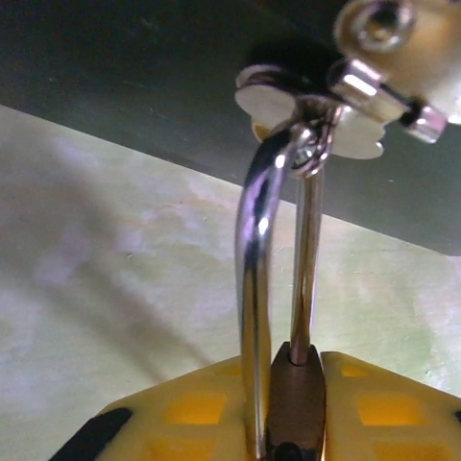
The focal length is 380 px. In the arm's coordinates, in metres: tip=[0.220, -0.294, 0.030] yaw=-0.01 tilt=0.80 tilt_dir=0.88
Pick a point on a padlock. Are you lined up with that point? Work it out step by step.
Padlock: at (254, 249)
Spot straight below the gripper: (290, 348)
Gap right in the picture ≈ -0.033 m
Gap up in the picture ≈ 0.024 m
Picture right, in the arm's axes = (cos(yaw), sin(yaw)) = (cos(-0.01), sin(-0.01)) = (1.000, -0.010)
Picture up, in the arm's axes = (-sin(yaw), cos(yaw)) = (0.010, 1.000)
Move = gap right × picture right + gap up × picture up = -0.033 × (1.000, -0.010) + 0.024 × (0.010, 1.000) = (-0.033, 0.024) m
Goal = tip + move = (0.220, -0.294) + (-0.033, 0.024) = (0.187, -0.270) m
Distance to move = √((-0.033)² + 0.024²) = 0.041 m
Lined up (within 0.02 m)? 0.041 ≥ 0.02, so no
